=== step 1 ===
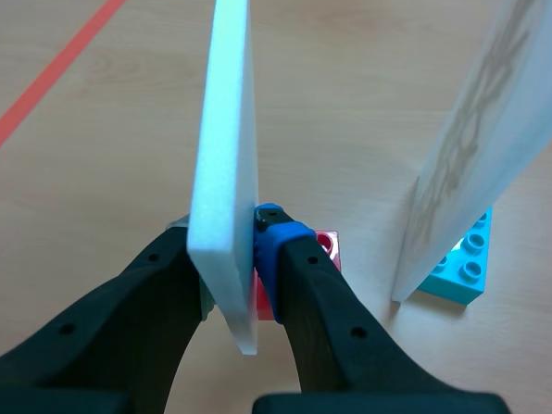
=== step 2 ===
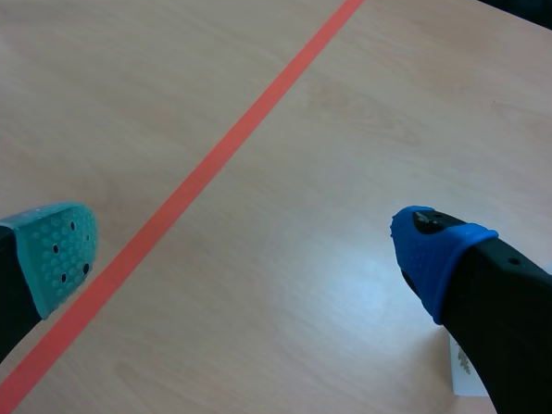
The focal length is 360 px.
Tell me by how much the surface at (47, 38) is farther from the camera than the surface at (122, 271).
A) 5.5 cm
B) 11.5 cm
B)

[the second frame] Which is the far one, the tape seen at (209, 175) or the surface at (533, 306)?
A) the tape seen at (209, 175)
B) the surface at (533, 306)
A)

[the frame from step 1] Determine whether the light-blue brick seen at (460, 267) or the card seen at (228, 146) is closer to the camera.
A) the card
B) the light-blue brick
A)

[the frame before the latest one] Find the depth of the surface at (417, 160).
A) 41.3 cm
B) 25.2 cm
B)

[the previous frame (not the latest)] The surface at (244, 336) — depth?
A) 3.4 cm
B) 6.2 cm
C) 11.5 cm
C)

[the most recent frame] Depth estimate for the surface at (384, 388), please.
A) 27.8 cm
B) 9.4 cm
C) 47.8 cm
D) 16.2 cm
A)

